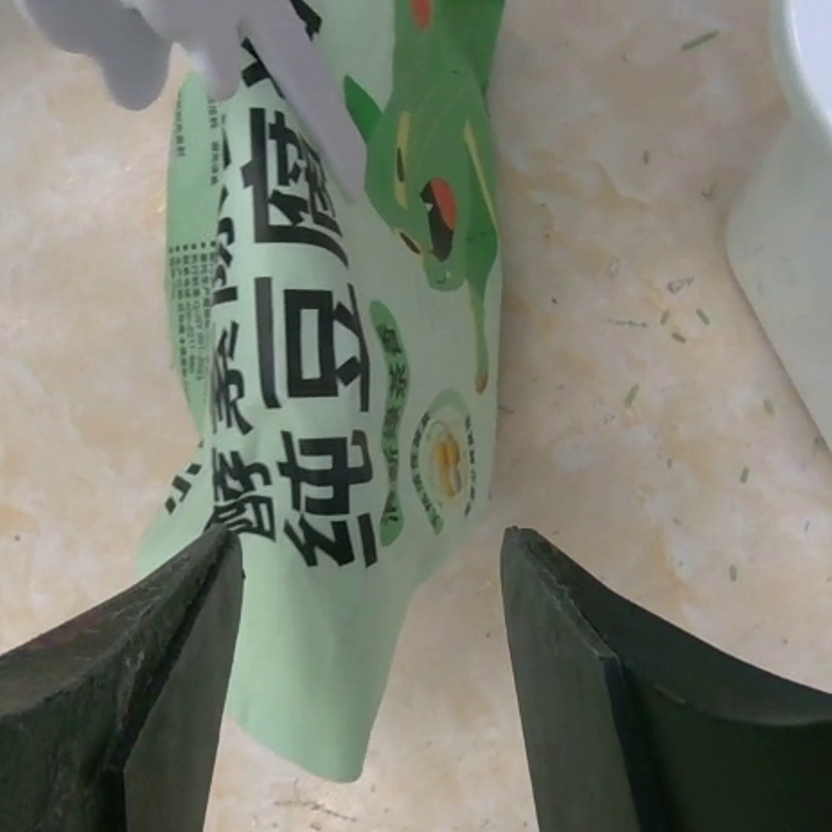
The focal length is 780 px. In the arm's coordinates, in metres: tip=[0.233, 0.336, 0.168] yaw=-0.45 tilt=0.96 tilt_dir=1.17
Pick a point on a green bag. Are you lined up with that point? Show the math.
Green bag: at (336, 295)
Spot straight below the gripper: (382, 540)
Gap right in the picture ≈ -0.009 m
Gap up in the picture ≈ 0.048 m
Picture right, in the arm's axes = (cos(yaw), sin(yaw)) = (cos(-0.45), sin(-0.45)) = (0.900, -0.435)
Picture up, in the arm's axes = (-sin(yaw), cos(yaw)) = (0.435, 0.900)
Move = gap right × picture right + gap up × picture up = -0.009 × (0.900, -0.435) + 0.048 × (0.435, 0.900) = (0.013, 0.047) m
Goal = tip + move = (0.233, 0.336) + (0.013, 0.047) = (0.246, 0.383) m
Distance to move = √(0.013² + 0.047²) = 0.049 m
Lined up (within 0.02 m)? 0.049 ≥ 0.02, so no
